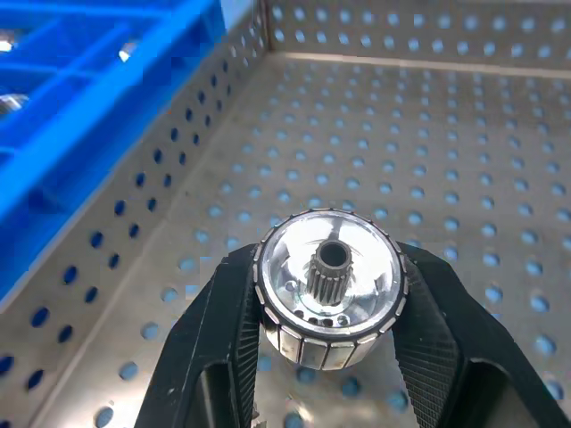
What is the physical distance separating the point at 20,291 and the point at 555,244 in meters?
0.22

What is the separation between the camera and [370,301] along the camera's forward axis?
0.261ft

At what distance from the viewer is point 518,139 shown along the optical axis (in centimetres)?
20.2

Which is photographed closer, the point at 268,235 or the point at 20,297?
the point at 268,235

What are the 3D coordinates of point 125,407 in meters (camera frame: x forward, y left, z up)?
(0.130, 0.057, -0.072)

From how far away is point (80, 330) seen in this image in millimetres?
143

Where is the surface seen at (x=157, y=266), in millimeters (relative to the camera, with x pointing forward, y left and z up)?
(167, 58, -25)

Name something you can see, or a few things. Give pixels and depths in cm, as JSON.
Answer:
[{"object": "metal roller", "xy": [329, 299], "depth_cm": 8.0}]

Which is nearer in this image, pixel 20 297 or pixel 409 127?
pixel 20 297

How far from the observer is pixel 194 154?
0.665ft

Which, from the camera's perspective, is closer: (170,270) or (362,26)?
(170,270)

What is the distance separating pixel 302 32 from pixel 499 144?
0.16 metres

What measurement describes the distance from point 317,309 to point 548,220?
0.15 meters

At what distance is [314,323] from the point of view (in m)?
0.08

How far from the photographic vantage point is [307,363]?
0.278ft

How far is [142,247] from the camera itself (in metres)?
0.17

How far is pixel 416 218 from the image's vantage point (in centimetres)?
17.3

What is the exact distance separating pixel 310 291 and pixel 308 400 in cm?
6.7
